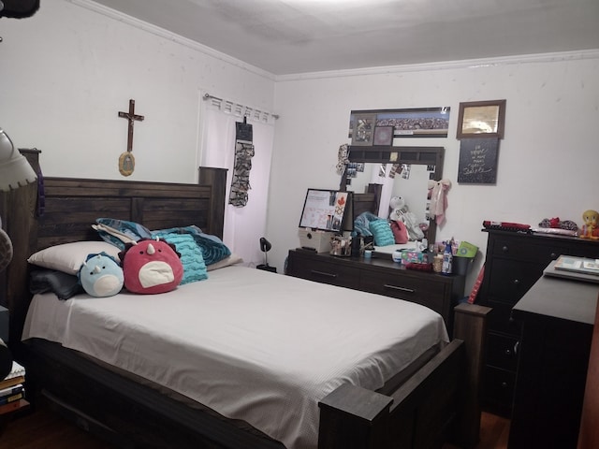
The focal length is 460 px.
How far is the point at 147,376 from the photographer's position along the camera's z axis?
6.21 feet

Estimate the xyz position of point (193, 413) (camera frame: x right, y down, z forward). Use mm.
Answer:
(-411, 732, 1761)

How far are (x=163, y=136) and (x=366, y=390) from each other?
8.41ft

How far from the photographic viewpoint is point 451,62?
3447mm

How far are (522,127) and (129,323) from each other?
9.36 feet

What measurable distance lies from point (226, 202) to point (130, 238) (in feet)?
4.24

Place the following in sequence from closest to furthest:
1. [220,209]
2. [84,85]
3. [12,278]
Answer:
[12,278] → [84,85] → [220,209]

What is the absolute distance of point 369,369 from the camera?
1702 millimetres

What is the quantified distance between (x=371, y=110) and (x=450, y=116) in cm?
66

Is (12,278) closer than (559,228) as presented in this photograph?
Yes

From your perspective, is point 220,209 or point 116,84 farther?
point 220,209

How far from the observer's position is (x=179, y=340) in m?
1.85

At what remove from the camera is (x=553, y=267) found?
183cm

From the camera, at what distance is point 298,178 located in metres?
4.25

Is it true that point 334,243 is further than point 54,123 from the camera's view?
Yes

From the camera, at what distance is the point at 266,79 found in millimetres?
4207

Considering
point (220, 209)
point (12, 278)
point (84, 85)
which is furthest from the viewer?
point (220, 209)

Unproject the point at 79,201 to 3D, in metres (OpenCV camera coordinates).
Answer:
(-1.32, -0.14, 2.74)

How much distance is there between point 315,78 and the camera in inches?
161

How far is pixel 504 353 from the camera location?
9.62ft

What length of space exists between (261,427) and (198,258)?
1.51 meters

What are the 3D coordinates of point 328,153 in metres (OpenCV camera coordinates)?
(0.25, -0.63, 4.06)

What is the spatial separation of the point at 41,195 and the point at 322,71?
2.53 meters
